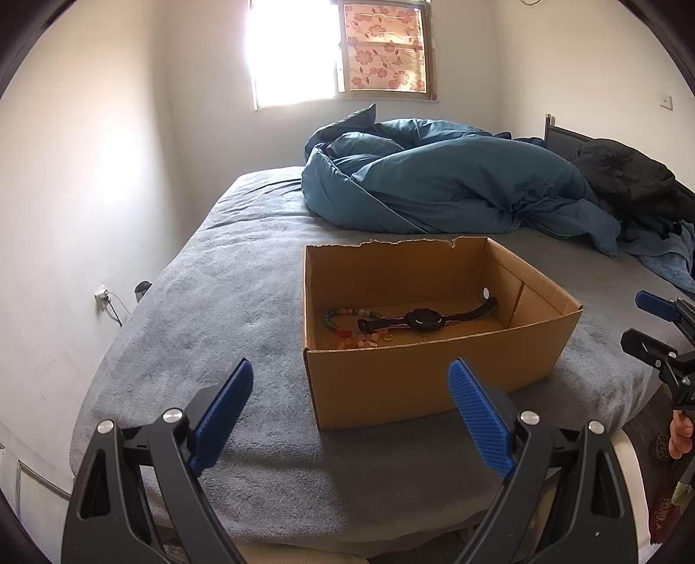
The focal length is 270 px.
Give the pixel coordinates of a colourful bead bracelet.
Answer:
(347, 323)

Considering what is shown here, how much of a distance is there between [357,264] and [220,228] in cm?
56.4

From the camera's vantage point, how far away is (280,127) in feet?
5.46

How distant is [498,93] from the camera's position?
1.55m

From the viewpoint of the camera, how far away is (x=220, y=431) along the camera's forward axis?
0.249ft

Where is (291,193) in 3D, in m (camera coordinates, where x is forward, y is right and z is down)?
(0.945, -0.214, -0.372)

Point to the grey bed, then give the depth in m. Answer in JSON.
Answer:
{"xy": [226, 278], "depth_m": 0.493}

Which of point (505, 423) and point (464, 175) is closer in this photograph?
point (505, 423)

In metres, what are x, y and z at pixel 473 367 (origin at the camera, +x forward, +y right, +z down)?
(0.211, 0.110, 0.066)

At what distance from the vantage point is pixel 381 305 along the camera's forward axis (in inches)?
16.54

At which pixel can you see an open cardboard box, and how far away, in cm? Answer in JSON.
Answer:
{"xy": [416, 381], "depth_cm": 20.9}

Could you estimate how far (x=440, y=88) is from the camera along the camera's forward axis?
1572 millimetres

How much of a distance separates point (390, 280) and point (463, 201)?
1.391 ft

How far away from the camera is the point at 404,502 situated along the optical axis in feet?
0.57

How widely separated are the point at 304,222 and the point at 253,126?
4.817 feet

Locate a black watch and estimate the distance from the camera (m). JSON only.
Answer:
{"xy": [423, 320], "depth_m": 0.364}

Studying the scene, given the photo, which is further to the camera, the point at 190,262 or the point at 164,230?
the point at 164,230

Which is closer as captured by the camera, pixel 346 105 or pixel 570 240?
pixel 570 240

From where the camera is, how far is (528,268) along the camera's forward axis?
29.5 cm

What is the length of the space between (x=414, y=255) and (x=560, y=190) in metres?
0.76

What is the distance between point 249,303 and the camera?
421mm
